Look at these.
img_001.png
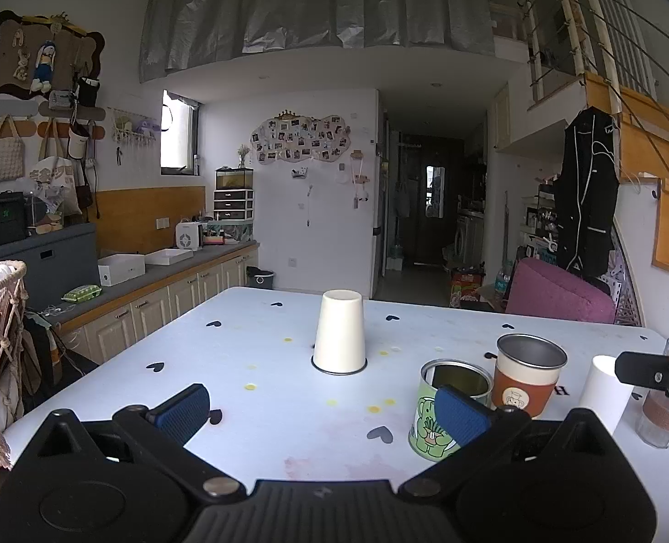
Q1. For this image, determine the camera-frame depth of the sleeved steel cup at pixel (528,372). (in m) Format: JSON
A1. {"estimate_m": 0.28}

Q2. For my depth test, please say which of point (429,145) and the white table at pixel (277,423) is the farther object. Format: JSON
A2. {"estimate": "point (429,145)"}

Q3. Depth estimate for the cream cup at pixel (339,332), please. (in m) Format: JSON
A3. {"estimate_m": 0.45}

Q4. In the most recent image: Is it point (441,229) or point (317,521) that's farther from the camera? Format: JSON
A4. {"estimate": "point (441,229)"}

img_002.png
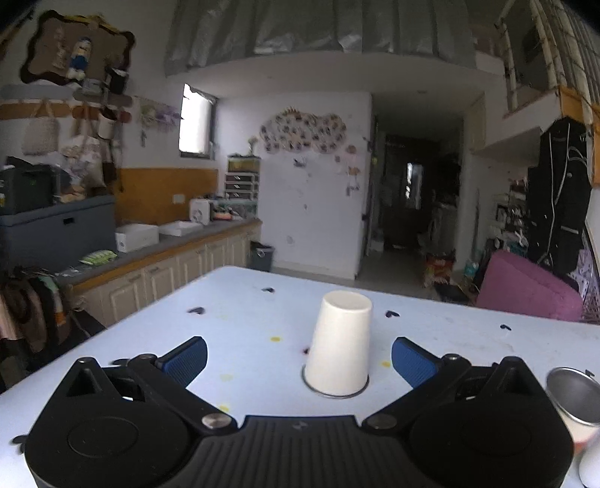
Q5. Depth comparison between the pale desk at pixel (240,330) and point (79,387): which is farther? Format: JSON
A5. {"estimate": "pale desk at pixel (240,330)"}

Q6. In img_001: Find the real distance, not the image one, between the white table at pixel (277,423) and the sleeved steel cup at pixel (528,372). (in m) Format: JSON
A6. {"estimate_m": 0.27}

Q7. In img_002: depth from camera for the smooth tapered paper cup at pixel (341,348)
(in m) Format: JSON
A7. {"estimate_m": 0.28}

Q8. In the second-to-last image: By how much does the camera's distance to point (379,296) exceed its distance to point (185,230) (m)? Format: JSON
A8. {"estimate_m": 0.74}

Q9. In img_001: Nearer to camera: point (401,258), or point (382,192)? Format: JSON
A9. {"estimate": "point (382,192)"}

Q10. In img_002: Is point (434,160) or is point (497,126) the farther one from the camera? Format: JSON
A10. {"estimate": "point (434,160)"}

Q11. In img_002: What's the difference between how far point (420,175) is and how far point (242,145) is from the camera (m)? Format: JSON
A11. {"estimate_m": 1.27}

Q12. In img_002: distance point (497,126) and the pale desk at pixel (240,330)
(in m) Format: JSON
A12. {"estimate_m": 2.05}

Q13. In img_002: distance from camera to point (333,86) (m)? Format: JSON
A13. {"estimate_m": 2.16}

